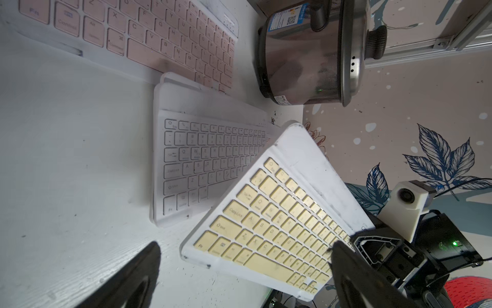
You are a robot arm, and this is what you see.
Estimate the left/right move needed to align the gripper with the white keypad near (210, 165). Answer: 4.9 centimeters left
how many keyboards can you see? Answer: There are three keyboards.
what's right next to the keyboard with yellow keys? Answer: A keyboard with white keys is right next to it.
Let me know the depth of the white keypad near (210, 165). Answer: Around 25.1 centimeters
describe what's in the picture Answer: A wrist-camera view of pink, white and yellow-keyed keyboards on a white surface, with a dark see-through pot-like container, leaf-patterned wallpaper and some black equipment with a white camera-like device nearby.
